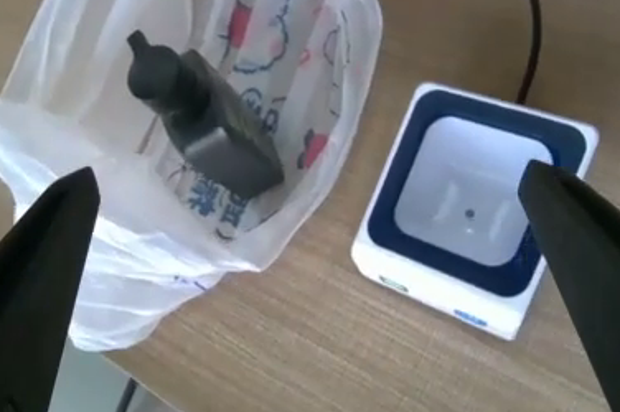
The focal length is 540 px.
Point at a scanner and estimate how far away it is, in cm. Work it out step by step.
Position in the image: (480, 205)
Edges: (427, 304), (513, 104)
Size in the image = √((513 − 427)² + (304 − 104)²) = 218 px
Real size ≈ 11.7 cm
Depth = focal length × real size / size in the image = 540 × 11.7 / 218 = 29.0 cm
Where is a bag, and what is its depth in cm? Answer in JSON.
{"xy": [116, 246], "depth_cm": 31.3}
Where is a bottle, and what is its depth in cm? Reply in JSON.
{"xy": [206, 124], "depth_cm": 30.3}
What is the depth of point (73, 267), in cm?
10.4
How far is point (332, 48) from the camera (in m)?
0.40
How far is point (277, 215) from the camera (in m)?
0.35
